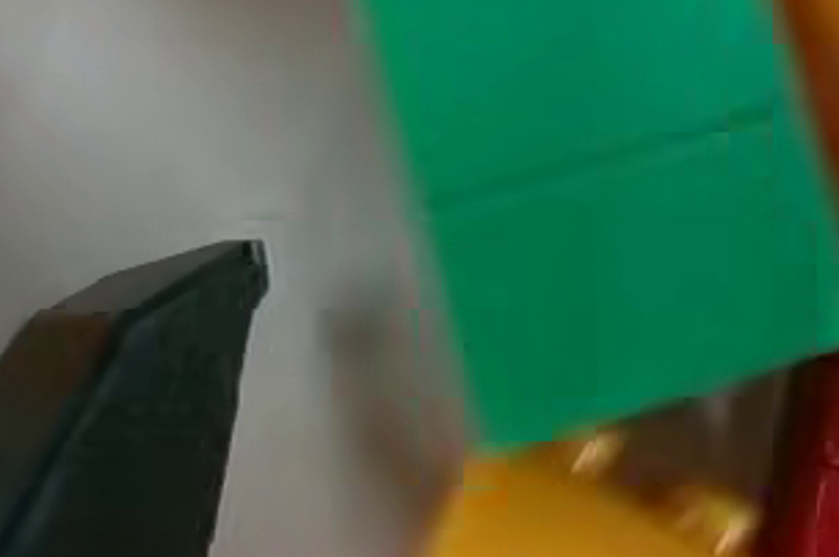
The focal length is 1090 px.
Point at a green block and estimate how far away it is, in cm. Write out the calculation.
Pixel: (611, 164)
Edge pixels: (416, 207), (802, 92)
Size in the image = sqrt((802 - 416)^2 + (207 - 92)^2) = 403 px
Physical size: about 3.3 cm
Distance from the camera = focal length * physical size / size in the image = 1090 * 3.3 / 403 = 8.9 cm
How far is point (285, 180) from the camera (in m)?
0.111
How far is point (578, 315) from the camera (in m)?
0.090
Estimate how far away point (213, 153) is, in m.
0.111
